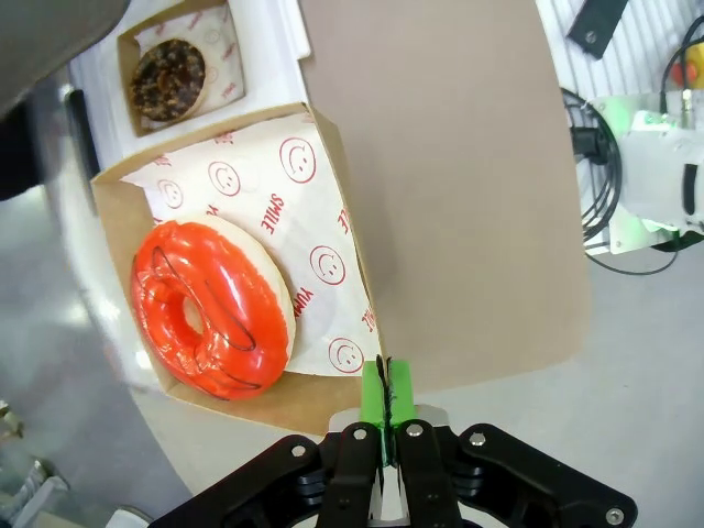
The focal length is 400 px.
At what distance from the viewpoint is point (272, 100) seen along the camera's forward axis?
37.6 centimetres

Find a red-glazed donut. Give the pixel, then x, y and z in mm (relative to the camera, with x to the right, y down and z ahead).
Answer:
[210, 307], at (-56, 15, 152)

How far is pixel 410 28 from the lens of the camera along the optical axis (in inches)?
13.69

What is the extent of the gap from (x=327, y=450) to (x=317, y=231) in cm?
8.7

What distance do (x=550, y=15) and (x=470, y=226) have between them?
1.167 feet

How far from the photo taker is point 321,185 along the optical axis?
0.502ft

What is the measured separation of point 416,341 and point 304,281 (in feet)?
1.04

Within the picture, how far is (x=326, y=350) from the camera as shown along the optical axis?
0.604 ft

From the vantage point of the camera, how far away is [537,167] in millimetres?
381

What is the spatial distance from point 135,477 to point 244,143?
2586mm

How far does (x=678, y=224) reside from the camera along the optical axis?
385 mm

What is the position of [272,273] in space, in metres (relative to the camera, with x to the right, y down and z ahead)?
(-0.031, 0.001, 0.158)

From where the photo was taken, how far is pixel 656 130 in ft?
1.30

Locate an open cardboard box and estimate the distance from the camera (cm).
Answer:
(331,276), 16.7 cm

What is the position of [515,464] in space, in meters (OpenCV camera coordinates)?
(0.042, 0.050, 0.088)

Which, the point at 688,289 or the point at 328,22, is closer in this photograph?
the point at 328,22

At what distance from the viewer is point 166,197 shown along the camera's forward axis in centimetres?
18.2

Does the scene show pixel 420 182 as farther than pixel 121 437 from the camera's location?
No

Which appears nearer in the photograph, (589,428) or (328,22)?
(328,22)
